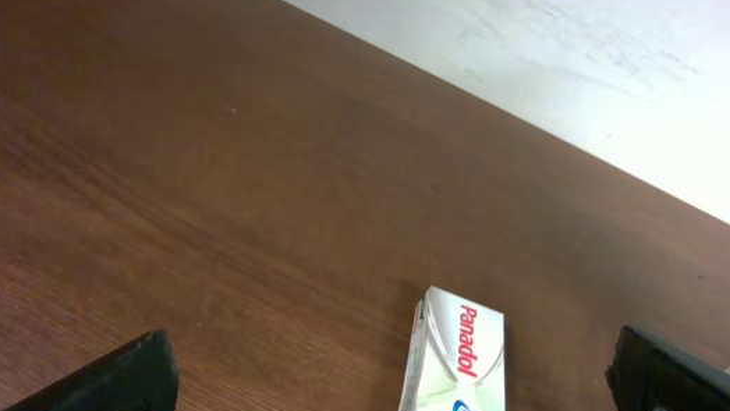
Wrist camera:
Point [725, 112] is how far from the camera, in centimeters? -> 49.1
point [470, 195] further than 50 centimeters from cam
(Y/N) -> N.
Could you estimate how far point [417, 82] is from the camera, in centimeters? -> 56.3
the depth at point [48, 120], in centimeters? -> 32.3
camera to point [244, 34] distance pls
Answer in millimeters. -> 508
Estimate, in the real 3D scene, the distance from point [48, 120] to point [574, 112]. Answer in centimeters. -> 54.2
